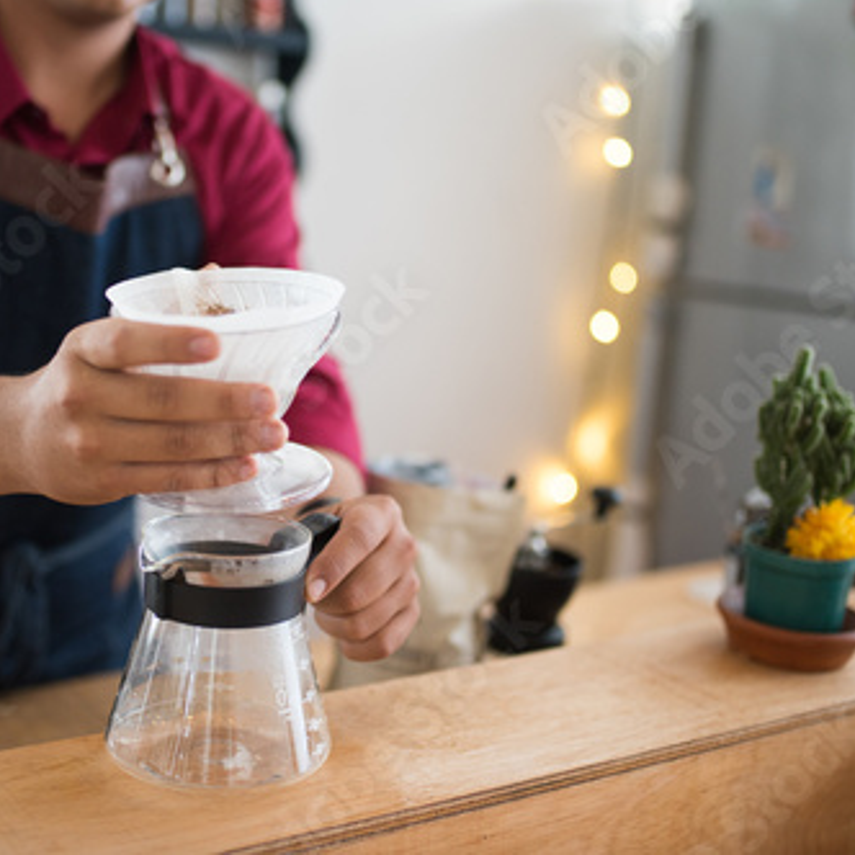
### Tell me how far into the scene the potted cactus sits, measured from the camera.
44.4 in.

